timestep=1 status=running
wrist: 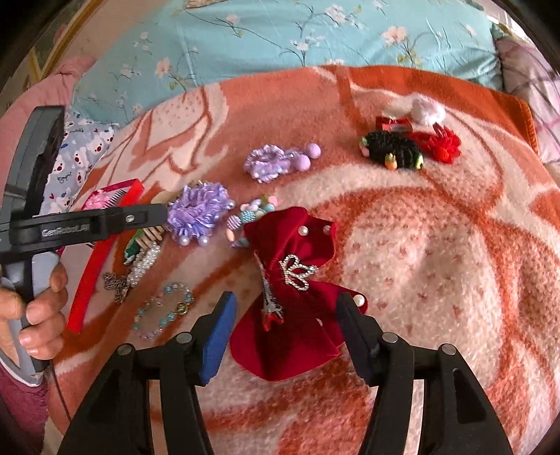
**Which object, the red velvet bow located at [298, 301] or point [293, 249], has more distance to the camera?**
point [293, 249]

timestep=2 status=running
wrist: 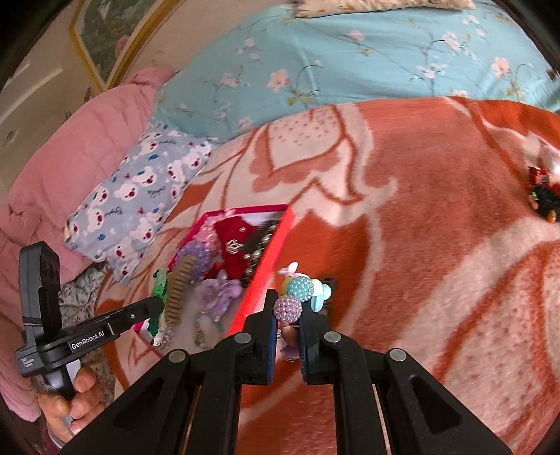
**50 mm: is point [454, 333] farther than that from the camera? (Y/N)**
Y

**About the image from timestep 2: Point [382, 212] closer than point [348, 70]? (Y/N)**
Y

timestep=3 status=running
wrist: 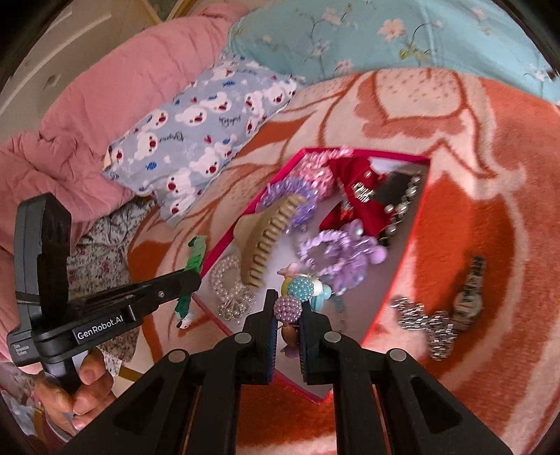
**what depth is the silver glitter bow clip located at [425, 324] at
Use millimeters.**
150 mm

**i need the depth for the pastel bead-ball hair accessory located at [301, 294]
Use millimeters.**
110 mm

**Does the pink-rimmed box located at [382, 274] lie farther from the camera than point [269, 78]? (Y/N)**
N

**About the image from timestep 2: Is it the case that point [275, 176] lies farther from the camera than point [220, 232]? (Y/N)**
Y

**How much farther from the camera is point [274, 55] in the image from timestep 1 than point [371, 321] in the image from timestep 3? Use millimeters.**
197 mm

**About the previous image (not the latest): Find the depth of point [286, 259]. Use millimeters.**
304 mm

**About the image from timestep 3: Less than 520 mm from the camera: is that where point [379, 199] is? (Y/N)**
Y

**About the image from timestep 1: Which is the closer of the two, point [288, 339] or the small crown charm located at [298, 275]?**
point [288, 339]

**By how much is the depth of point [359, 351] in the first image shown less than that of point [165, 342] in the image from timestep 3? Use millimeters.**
209 mm

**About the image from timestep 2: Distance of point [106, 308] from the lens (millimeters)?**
440 mm

